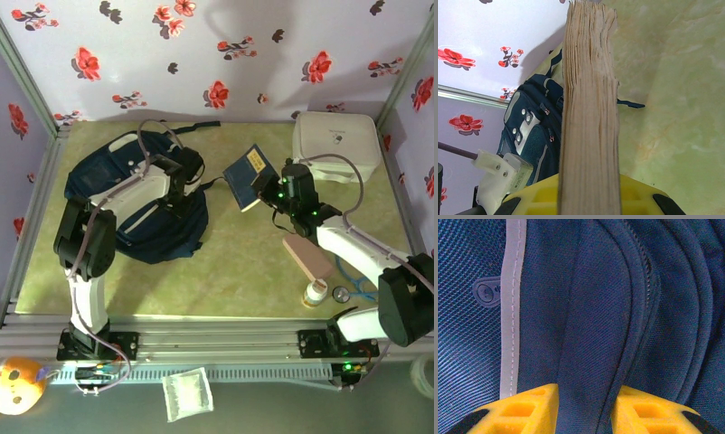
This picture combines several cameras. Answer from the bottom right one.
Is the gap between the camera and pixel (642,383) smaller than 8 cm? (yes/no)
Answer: No
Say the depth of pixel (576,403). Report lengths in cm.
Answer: 8.9 cm
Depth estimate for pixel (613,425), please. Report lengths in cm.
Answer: 8.2 cm
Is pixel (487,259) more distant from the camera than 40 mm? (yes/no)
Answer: Yes
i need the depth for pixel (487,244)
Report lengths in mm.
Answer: 79 mm
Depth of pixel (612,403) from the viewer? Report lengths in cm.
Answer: 7.9 cm
